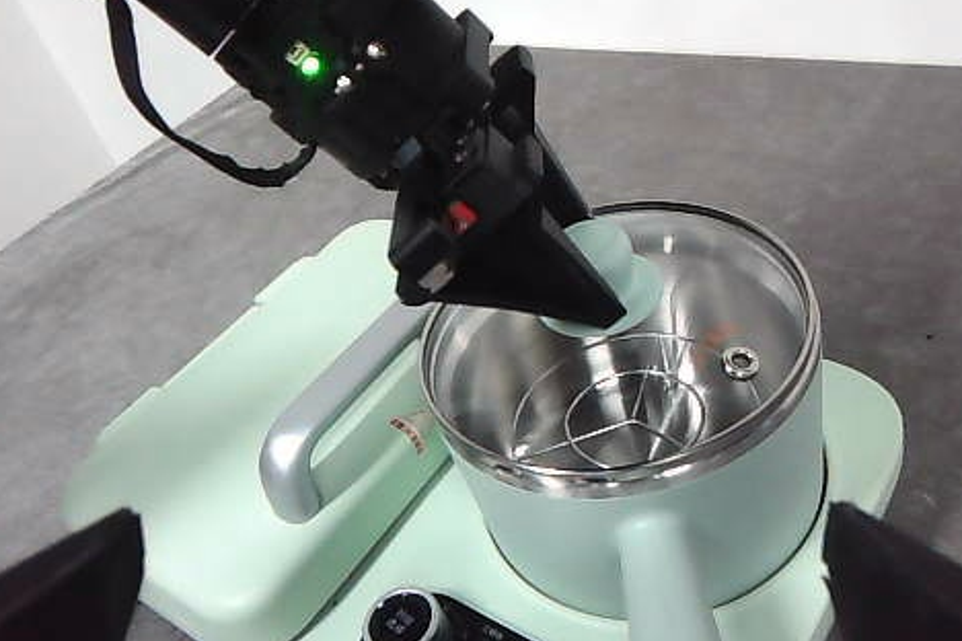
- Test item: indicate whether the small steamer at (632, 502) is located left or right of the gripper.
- right
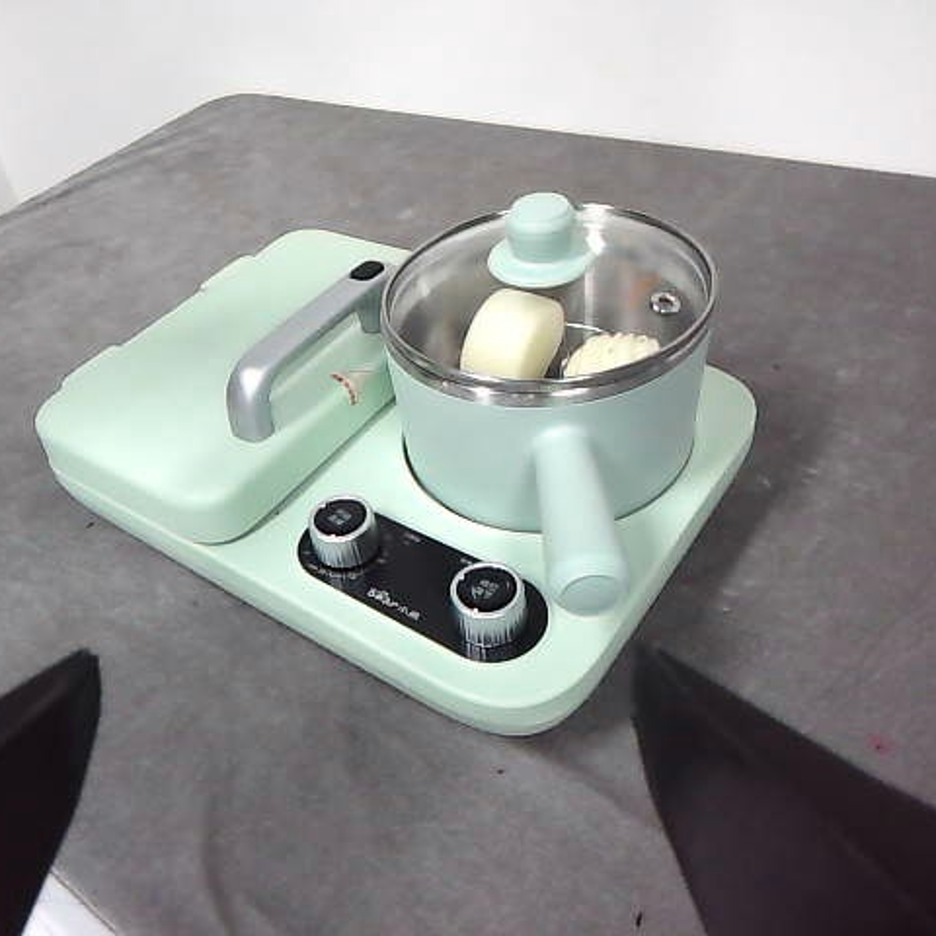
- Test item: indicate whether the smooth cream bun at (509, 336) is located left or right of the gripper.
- right
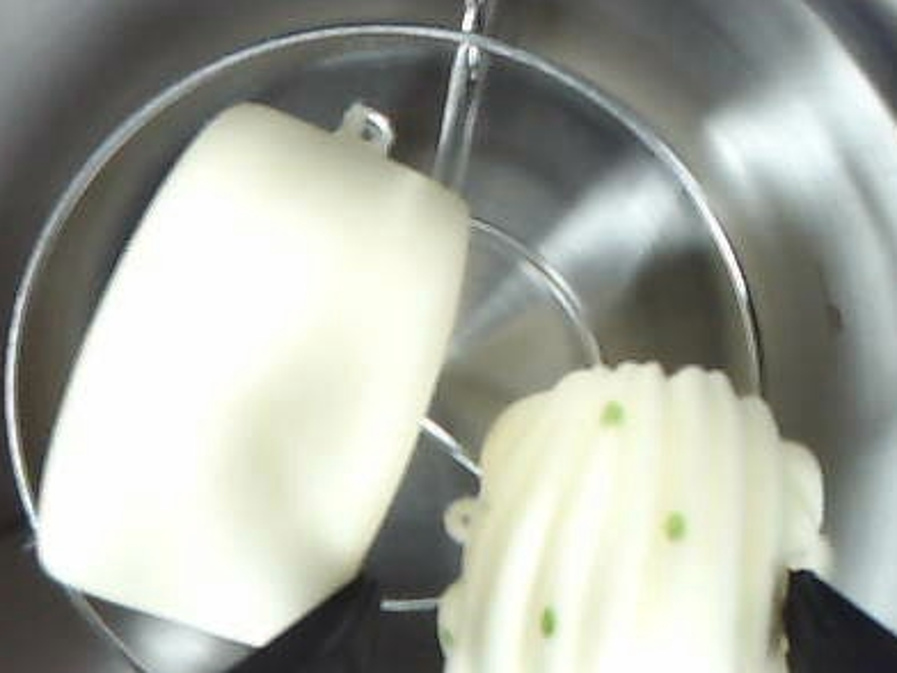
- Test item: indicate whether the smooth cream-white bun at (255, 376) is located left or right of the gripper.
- left
